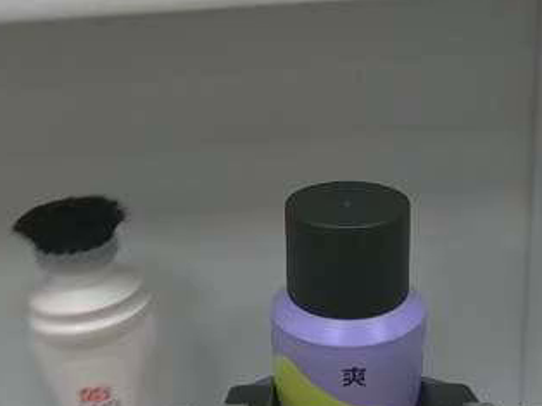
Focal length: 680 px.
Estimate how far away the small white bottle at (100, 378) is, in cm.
22.4
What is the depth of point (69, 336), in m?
0.216
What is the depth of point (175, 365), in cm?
30.0
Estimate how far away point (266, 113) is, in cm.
26.8
